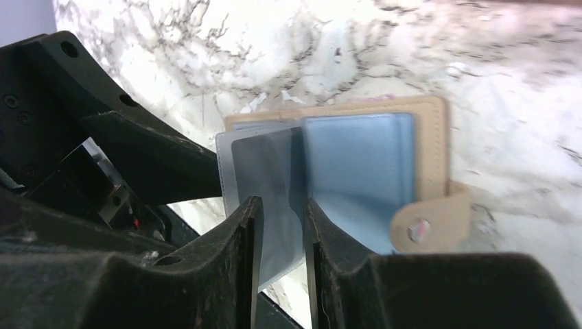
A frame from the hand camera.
From the viewpoint of this photo, the spot at pixel (386,223) is 0.16 meters away.
The spot at pixel (534,127) lies at roughly 0.12 meters from the camera.
The spot at pixel (225,236) sits 0.09 meters from the camera.
Of the spot at pixel (357,72) and the spot at pixel (482,173), the one nearer the lens is the spot at pixel (482,173).
In camera coordinates, the spot at pixel (529,17) has a depth of 0.11 meters.
The real-world distance between the spot at pixel (357,72) and the spot at pixel (225,236) is approximately 0.11 meters.
The z-distance from the camera to the spot at pixel (413,162) is 0.14 meters.
